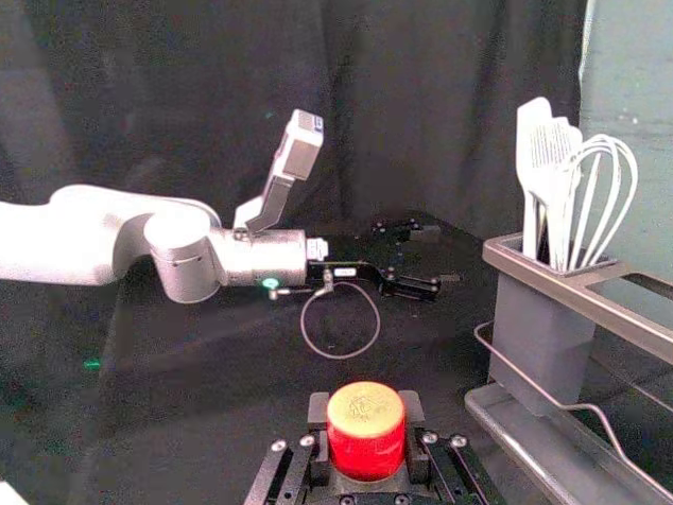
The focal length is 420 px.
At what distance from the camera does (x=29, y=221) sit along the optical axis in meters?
0.374

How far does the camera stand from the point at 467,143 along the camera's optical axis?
0.863 metres

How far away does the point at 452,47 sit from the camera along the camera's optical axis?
777 mm

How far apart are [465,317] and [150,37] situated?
2.086ft

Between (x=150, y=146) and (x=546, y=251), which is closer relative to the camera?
(x=546, y=251)

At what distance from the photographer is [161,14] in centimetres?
65.0

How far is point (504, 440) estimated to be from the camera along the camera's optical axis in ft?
1.057

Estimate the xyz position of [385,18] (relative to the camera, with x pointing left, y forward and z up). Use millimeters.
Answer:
(-88, 737, 415)

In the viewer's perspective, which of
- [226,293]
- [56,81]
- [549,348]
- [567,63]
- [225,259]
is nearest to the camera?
[549,348]

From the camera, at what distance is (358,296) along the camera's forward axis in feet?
1.810

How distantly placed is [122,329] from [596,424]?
51.8cm

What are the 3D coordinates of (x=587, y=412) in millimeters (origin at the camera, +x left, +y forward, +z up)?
(-218, 359, -139)

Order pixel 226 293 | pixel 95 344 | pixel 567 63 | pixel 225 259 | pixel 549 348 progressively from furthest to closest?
pixel 95 344 → pixel 567 63 → pixel 226 293 → pixel 225 259 → pixel 549 348

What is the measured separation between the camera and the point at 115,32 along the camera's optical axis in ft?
2.129

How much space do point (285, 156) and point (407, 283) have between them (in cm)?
17.0

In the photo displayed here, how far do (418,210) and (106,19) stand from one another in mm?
653

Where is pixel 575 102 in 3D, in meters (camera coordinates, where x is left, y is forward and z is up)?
(-0.465, 0.807, 0.292)

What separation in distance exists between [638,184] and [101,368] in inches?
35.25

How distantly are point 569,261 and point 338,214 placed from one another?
0.607 m

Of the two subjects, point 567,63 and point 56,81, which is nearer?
point 56,81

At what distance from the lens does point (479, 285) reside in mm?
555

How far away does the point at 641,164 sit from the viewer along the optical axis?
2.434ft

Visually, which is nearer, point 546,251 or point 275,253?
point 546,251
